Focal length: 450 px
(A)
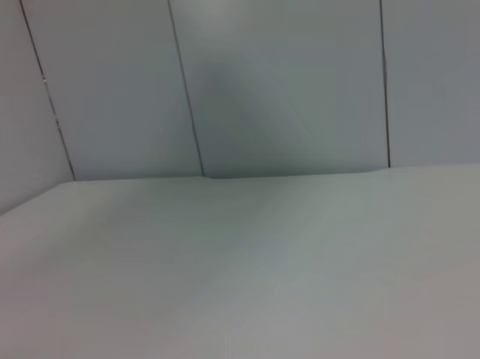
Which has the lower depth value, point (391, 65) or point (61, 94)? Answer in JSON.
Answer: {"result": "point (391, 65)"}
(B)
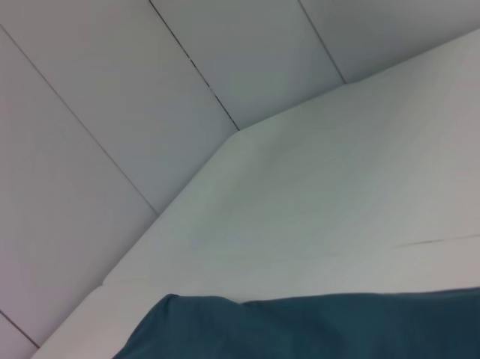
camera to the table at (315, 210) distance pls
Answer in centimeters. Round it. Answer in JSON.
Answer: {"result_cm": 66}
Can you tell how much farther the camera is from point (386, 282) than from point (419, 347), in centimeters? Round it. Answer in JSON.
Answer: {"result_cm": 9}
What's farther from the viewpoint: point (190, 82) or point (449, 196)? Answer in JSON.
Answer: {"result": "point (190, 82)"}
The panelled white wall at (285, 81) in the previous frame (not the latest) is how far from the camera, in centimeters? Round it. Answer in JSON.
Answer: {"result_cm": 86}
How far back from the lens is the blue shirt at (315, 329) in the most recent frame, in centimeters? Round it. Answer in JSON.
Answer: {"result_cm": 45}
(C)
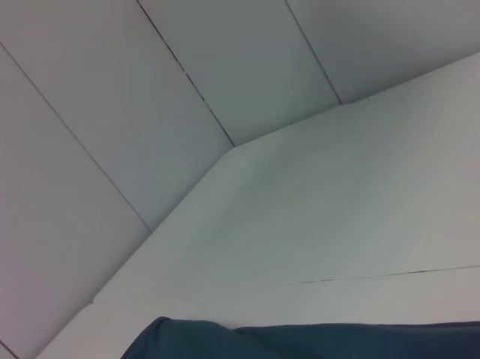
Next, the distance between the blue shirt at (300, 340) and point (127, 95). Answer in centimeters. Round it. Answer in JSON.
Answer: {"result_cm": 84}
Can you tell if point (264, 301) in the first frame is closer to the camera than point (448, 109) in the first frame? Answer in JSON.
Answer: {"result": true}
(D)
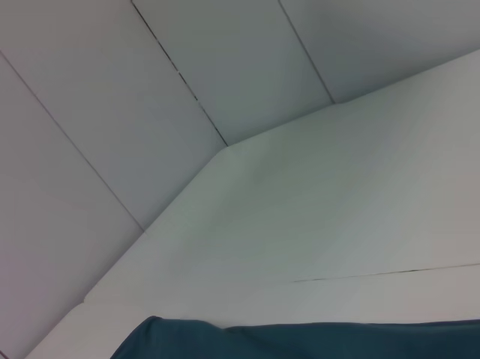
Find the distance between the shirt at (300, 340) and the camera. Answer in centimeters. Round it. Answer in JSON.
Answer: {"result_cm": 46}
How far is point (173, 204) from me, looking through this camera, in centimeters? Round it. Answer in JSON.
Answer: {"result_cm": 114}
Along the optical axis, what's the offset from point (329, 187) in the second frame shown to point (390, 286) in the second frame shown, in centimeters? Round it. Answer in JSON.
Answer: {"result_cm": -25}
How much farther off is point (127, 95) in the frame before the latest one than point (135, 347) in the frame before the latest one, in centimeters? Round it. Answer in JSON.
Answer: {"result_cm": 49}
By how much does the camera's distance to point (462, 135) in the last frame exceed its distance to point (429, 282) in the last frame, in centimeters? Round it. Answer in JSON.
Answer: {"result_cm": 19}
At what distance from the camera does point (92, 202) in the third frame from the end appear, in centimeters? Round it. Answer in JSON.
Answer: {"result_cm": 102}
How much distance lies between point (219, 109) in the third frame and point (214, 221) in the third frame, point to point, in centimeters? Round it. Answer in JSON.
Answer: {"result_cm": 47}
